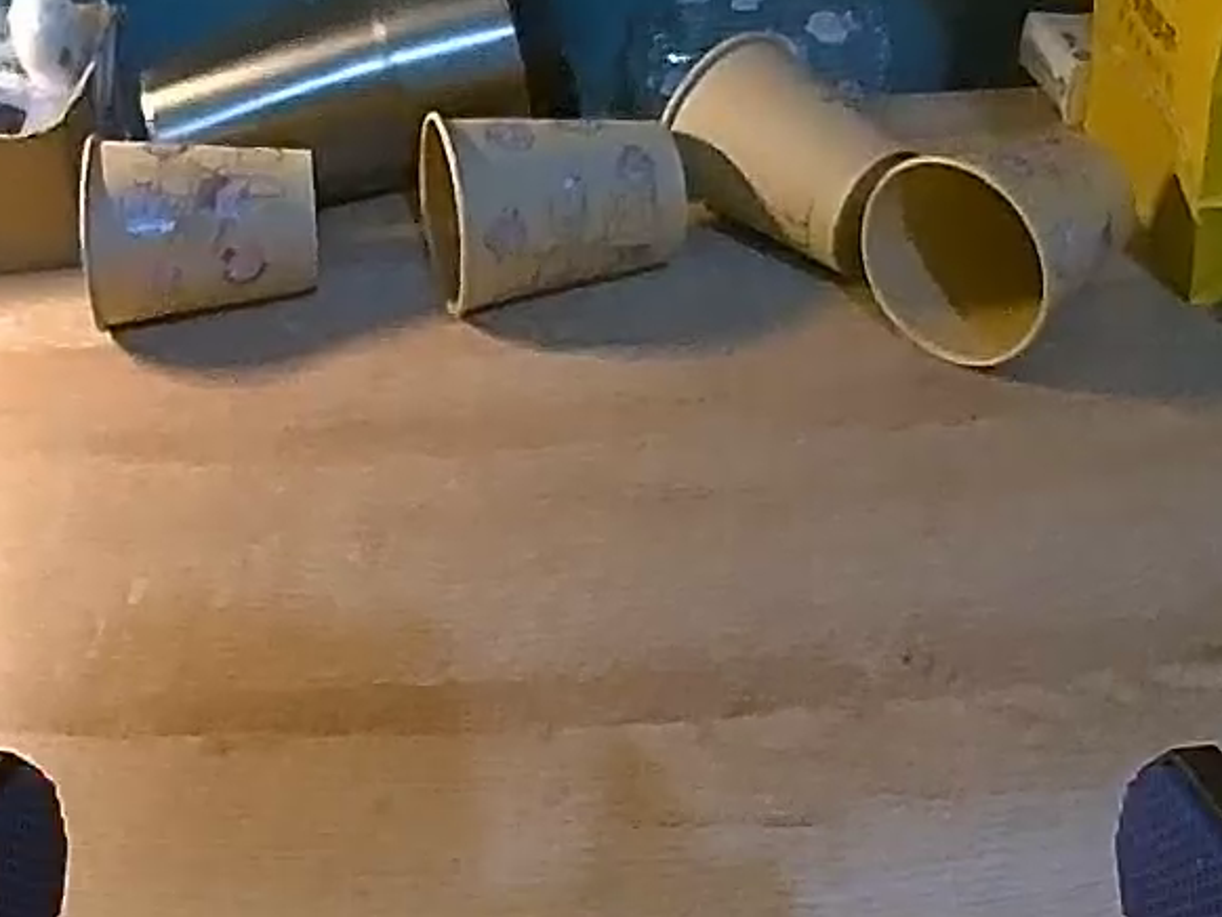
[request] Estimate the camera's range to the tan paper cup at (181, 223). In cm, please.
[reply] 43.4 centimeters
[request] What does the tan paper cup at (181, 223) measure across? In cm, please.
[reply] 5.9 centimeters
